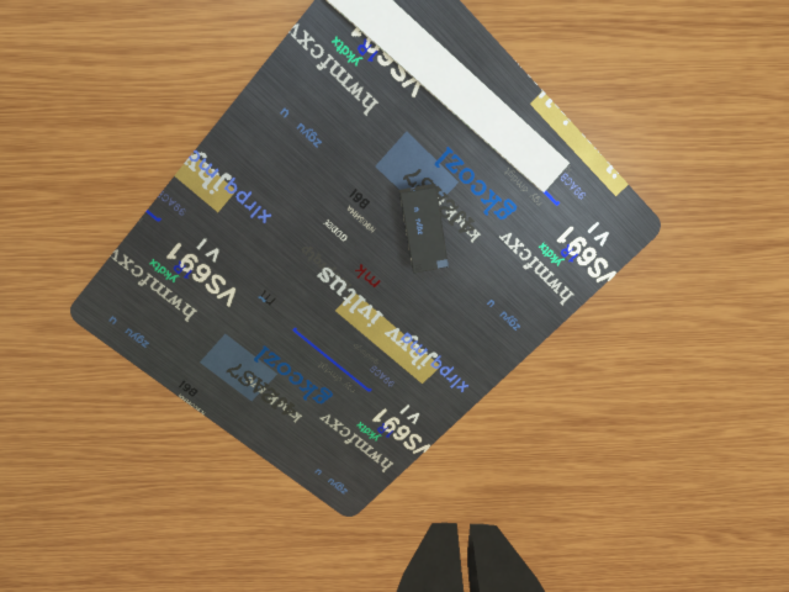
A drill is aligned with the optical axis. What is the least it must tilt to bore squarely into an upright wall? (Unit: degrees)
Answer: 72
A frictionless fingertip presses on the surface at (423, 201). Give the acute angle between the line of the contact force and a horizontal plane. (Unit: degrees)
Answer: 90
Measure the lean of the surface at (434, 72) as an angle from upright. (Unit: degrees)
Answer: 90
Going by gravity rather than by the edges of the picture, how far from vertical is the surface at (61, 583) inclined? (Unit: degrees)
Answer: 90
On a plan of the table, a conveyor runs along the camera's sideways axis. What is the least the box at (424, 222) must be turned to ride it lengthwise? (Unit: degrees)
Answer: 80
